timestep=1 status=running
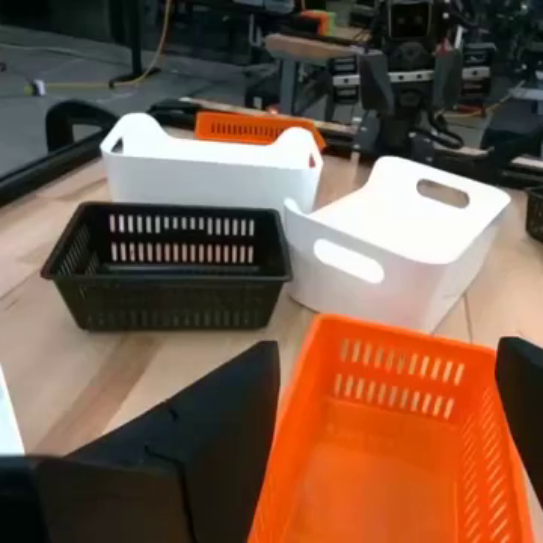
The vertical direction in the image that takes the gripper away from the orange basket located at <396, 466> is up.
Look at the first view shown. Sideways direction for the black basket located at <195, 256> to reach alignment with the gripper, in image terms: right.
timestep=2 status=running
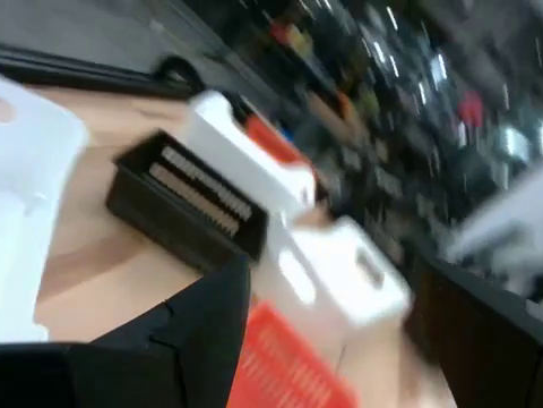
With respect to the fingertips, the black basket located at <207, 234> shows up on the left side of the frame.
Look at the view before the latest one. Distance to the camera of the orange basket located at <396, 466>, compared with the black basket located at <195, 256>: closer.
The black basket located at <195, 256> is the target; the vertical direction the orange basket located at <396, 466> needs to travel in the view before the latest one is up.
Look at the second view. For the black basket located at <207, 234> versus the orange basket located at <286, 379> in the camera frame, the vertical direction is up.
